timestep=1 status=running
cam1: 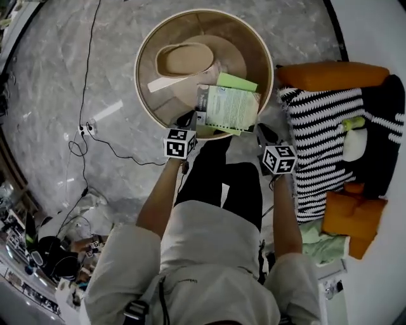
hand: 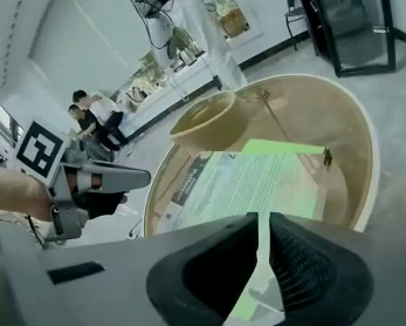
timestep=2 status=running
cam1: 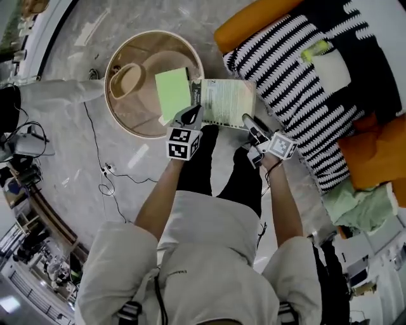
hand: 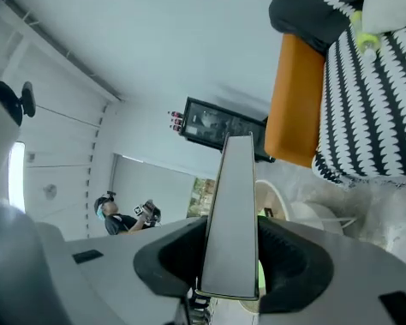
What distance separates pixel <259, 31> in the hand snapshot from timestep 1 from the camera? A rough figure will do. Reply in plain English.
It's about 149 cm away.
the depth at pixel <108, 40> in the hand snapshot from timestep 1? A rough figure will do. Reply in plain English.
The camera is 212 cm from pixel <108, 40> in the hand snapshot from timestep 1.
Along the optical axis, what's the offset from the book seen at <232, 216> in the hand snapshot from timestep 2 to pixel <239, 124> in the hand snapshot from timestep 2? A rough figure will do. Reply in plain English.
Around 107 cm deeper.
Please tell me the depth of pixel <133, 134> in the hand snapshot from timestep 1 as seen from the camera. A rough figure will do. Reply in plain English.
I'd say 319 cm.
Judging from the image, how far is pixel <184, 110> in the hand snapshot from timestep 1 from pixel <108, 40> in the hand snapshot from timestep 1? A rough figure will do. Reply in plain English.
Around 147 cm, point to point.
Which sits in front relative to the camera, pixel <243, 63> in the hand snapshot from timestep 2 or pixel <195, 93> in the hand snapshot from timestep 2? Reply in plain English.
Pixel <243, 63> in the hand snapshot from timestep 2 sits closer.
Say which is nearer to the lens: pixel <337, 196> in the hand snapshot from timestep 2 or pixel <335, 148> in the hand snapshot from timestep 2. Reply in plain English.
Pretty sure it's pixel <335, 148> in the hand snapshot from timestep 2.
